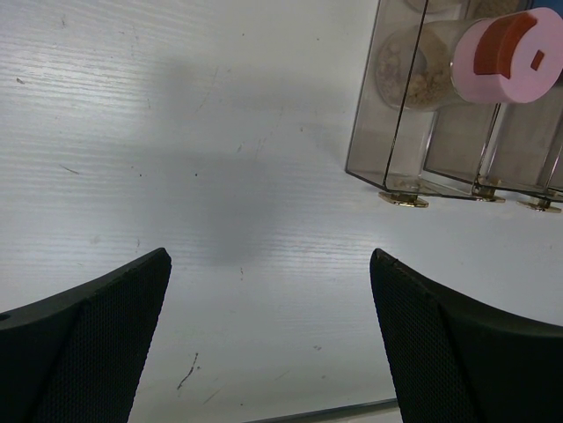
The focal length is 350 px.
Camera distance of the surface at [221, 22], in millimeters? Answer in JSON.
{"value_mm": 230}
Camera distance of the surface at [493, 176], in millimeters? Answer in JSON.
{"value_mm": 345}
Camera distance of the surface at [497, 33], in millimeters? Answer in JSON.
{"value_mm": 179}
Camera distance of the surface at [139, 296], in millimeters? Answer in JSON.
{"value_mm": 118}
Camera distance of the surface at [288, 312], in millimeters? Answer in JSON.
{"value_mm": 320}
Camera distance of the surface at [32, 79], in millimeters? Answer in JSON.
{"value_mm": 207}
